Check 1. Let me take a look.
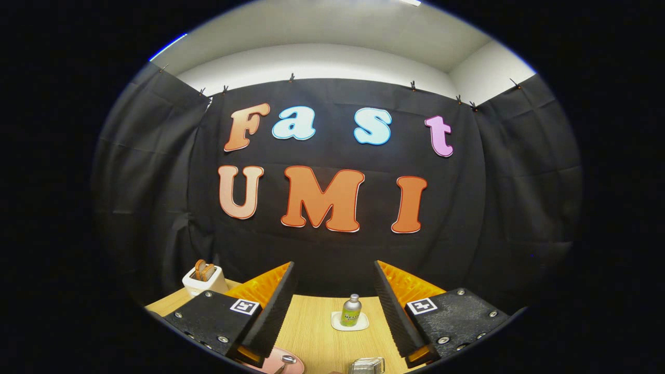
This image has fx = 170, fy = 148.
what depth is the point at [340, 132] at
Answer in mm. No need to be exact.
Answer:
About 758 mm from the camera.
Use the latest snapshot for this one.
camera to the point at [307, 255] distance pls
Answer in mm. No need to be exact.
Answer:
Looks like 744 mm.
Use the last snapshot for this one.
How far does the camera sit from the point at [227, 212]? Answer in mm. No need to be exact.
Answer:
Approximately 775 mm.
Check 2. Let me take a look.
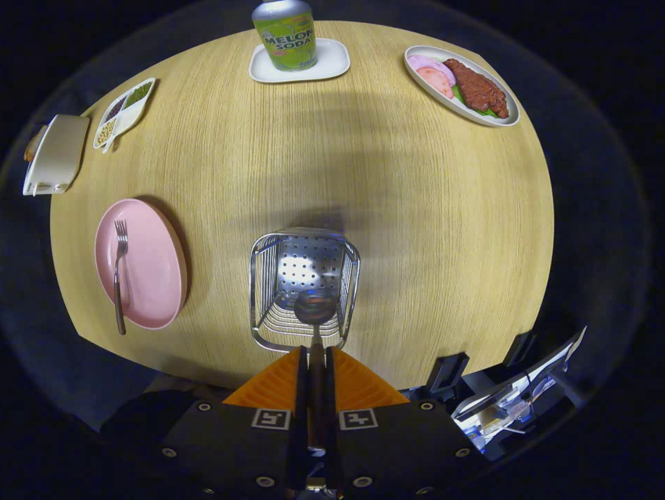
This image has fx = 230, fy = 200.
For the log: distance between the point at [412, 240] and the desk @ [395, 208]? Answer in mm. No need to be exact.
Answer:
Roughly 45 mm.
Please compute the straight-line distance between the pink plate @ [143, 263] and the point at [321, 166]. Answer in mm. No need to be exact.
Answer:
Just about 292 mm.
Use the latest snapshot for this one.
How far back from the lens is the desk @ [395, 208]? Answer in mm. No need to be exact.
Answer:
Roughly 237 mm.
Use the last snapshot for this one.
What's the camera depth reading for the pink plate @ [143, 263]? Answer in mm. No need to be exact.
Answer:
About 246 mm from the camera.
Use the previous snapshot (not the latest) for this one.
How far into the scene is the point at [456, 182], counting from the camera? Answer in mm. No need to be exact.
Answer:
I'd say 745 mm.
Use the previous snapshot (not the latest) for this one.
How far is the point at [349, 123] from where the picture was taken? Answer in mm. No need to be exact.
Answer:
About 759 mm.
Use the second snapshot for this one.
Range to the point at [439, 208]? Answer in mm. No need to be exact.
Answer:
I'd estimate 235 mm.
